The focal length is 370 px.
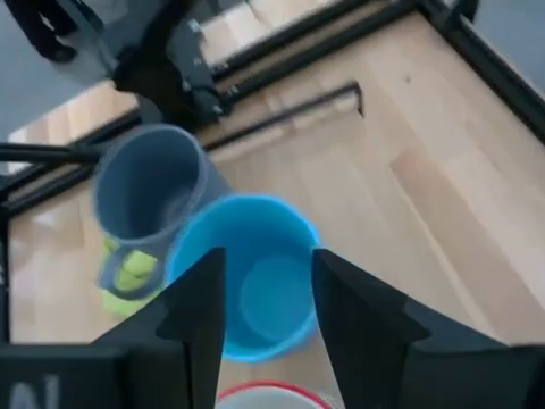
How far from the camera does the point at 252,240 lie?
0.243 metres

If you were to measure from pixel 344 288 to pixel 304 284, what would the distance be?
18.8 cm

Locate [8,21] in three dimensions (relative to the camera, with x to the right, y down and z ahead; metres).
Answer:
(-1.909, -1.330, 2.457)

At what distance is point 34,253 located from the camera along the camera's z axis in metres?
0.533

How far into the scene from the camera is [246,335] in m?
0.246

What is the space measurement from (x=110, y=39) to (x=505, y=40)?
1.579 meters

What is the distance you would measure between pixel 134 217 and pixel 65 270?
316 millimetres

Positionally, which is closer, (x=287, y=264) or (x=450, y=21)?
(x=287, y=264)

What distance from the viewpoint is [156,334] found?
5.9cm

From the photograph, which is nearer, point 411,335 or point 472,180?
point 411,335

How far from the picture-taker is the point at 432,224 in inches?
16.44

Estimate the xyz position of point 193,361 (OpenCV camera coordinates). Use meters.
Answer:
(-0.015, 0.030, 0.069)

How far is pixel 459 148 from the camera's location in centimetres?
44.3

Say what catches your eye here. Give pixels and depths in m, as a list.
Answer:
- grey-blue mug (151, 194): 0.292 m
- light blue mug (253, 273): 0.272 m

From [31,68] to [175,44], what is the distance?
2.202 m

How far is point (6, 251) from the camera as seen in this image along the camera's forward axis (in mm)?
550

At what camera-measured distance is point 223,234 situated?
0.745 ft
